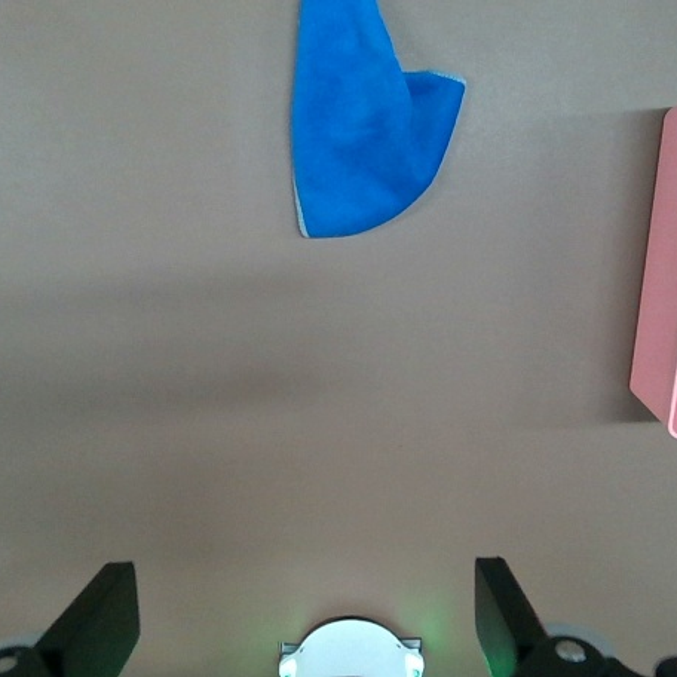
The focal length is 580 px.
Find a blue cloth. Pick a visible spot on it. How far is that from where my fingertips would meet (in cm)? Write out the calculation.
Where the fingertips would meet: pixel (308, 567), depth ≈ 16.4 cm
Blue cloth: pixel (370, 122), depth ≈ 54.4 cm
Ahead = object depth - fingertip depth = 54.4 - 16.4 = 38.0 cm
Right of the fingertips ≈ 3.3 cm
Down from the fingertips ≈ -28.4 cm
Straight-line distance = √(ahead² + right² + down²) = √(38.0² + 3.3² + (-28.4)²) = 47.6 cm
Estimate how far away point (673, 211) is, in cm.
54.4
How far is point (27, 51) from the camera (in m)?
0.546
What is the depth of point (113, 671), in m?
0.132
